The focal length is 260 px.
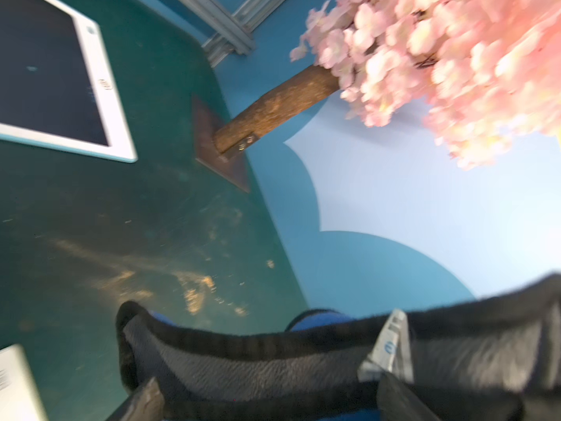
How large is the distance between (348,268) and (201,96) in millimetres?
436

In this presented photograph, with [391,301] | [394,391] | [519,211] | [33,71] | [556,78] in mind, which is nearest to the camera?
[394,391]

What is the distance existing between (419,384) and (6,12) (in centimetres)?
41.3

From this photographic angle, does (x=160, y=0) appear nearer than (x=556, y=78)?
No

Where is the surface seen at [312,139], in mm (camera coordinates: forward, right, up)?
(566, 65, 135)

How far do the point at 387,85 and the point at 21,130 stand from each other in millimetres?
391

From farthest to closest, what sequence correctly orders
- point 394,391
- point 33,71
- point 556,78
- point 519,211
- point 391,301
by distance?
point 391,301 → point 519,211 → point 556,78 → point 33,71 → point 394,391

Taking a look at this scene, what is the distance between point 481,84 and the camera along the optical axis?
0.310 meters

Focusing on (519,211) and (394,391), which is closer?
(394,391)

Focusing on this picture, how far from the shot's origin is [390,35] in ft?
1.073

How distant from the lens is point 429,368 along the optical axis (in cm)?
8.5

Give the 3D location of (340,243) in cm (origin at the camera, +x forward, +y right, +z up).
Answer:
(56.8, 12.7, -7.0)

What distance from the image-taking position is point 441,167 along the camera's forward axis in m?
0.489

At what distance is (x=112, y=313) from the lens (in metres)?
0.231

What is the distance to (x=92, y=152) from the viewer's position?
27.0cm

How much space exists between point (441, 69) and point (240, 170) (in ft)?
1.119

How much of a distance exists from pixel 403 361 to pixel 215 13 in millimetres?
558

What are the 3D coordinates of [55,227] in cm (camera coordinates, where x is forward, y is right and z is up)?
(21.8, -19.4, -1.4)

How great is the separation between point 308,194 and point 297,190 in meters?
0.025

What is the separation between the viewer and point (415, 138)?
0.499 meters

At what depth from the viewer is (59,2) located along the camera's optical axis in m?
0.305

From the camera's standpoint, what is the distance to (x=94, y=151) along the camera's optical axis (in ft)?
0.891
